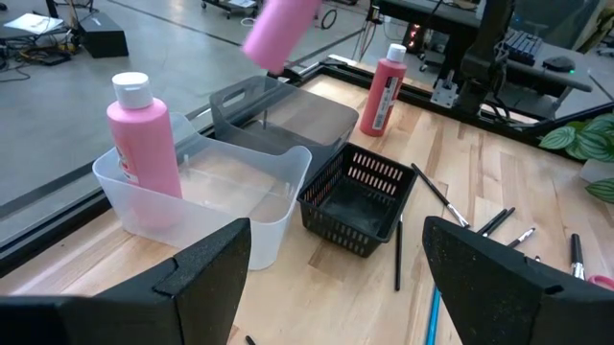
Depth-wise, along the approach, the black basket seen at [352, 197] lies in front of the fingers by 12 in.
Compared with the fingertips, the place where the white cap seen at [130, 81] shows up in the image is higher.
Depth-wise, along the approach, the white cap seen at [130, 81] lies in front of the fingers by 6 in.
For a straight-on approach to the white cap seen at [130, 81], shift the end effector 6 in to the left and 2 in up.
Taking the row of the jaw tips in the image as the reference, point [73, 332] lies below it.
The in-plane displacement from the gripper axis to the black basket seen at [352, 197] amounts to 2 in to the right and 5 in down.
